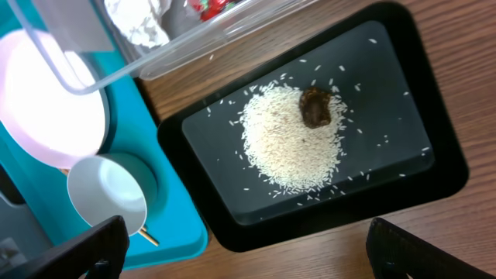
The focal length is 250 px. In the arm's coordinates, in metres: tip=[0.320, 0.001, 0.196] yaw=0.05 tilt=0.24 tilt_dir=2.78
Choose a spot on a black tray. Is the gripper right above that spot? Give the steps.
Black tray: at (253, 220)
Spot straight below the gripper: (286, 113)
Offset right in the image: about -0.035 m
Offset up in the image: about -0.150 m
Image right, in the arm's axes = (cos(yaw), sin(yaw)) = (cos(0.05), sin(0.05)) = (0.999, 0.050)
Image up, in the arm's axes = (-sin(yaw), cos(yaw)) = (-0.050, 0.999)
Move = offset right * image right + offset up * image up = -0.035 * (0.999, 0.050) + (-0.150) * (-0.050, 0.999) = (-0.027, -0.152) m
New position = tip + move = (0.320, 0.001) + (-0.027, -0.152) = (0.293, -0.151) m
Length of the move = sqrt((-0.027)^2 + (-0.152)^2) = 0.154 m
Lined up (within 0.02 m)? 0.154 >= 0.02, so no
